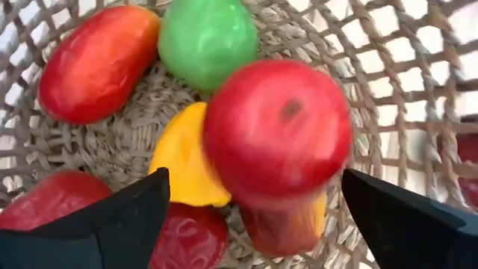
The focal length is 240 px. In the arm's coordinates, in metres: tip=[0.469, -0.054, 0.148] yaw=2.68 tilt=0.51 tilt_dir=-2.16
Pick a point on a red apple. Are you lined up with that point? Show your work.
Red apple: pixel (191, 245)
Going straight down, the gripper lands at: (254, 176)
Gap right in the picture ≈ -0.039 m
Gap up in the picture ≈ -0.053 m
Picture right, in the arm's axes = (cos(yaw), sin(yaw)) = (cos(2.68), sin(2.68)) = (-0.895, 0.445)
Picture up, in the arm's axes = (-sin(yaw), cos(yaw)) = (-0.445, -0.895)
Move = gap right * picture right + gap up * picture up = -0.039 * (-0.895, 0.445) + (-0.053) * (-0.445, -0.895) = (0.058, 0.030) m
New position = tip + move = (0.469, -0.054) + (0.058, 0.030) = (0.527, -0.024) m
Length of the move = sqrt(0.058^2 + 0.030^2) = 0.065 m
Lined up (within 0.02 m)? 0.065 >= 0.02, so no
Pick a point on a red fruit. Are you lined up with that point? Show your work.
Red fruit: pixel (278, 135)
Going straight down, the gripper lands at: (254, 176)
Gap right in the picture ≈ 0.011 m
Gap up in the picture ≈ 0.020 m
Picture right, in the arm's axes = (cos(yaw), sin(yaw)) = (cos(2.68), sin(2.68)) = (-0.895, 0.445)
Picture up, in the arm's axes = (-sin(yaw), cos(yaw)) = (-0.445, -0.895)
Move = gap right * picture right + gap up * picture up = 0.011 * (-0.895, 0.445) + 0.020 * (-0.445, -0.895) = (-0.019, -0.013) m
New position = tip + move = (0.469, -0.054) + (-0.019, -0.013) = (0.450, -0.067) m
Length of the move = sqrt((-0.019)^2 + (-0.013)^2) = 0.023 m
Lined up (within 0.02 m)? 0.023 >= 0.02, so no
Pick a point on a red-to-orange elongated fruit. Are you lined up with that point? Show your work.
Red-to-orange elongated fruit: pixel (103, 56)
Going straight down, the gripper lands at: (254, 176)
Gap right in the picture ≈ -0.107 m
Gap up in the picture ≈ 0.087 m
Picture right, in the arm's axes = (cos(yaw), sin(yaw)) = (cos(2.68), sin(2.68)) = (-0.895, 0.445)
Picture up, in the arm's axes = (-sin(yaw), cos(yaw)) = (-0.445, -0.895)
Move = gap right * picture right + gap up * picture up = -0.107 * (-0.895, 0.445) + 0.087 * (-0.445, -0.895) = (0.057, -0.125) m
New position = tip + move = (0.469, -0.054) + (0.057, -0.125) = (0.526, -0.179) m
Length of the move = sqrt(0.057^2 + (-0.125)^2) = 0.137 m
Lined up (within 0.02 m)? 0.137 >= 0.02, so no
